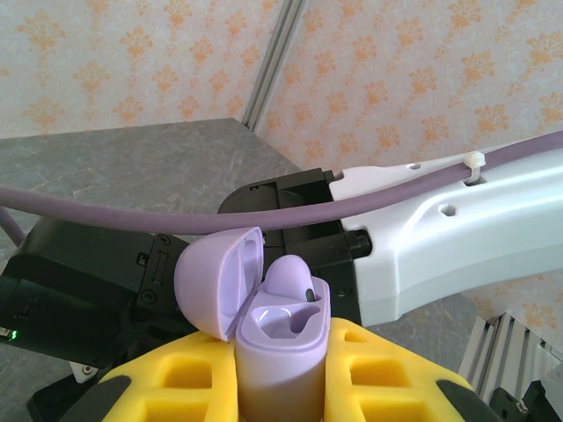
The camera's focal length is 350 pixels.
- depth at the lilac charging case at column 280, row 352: 2.6 inches
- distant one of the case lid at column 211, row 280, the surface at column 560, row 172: The surface at column 560, row 172
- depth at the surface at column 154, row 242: 6.8 inches
